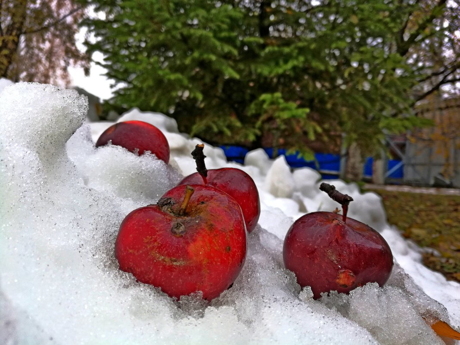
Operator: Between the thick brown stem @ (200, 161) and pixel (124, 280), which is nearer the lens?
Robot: pixel (124, 280)
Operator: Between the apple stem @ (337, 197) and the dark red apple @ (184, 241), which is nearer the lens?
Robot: the dark red apple
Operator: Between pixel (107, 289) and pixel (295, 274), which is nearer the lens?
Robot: pixel (107, 289)
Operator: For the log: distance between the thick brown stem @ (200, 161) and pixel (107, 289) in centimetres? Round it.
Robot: 7 cm
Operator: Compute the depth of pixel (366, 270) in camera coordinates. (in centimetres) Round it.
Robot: 16 cm
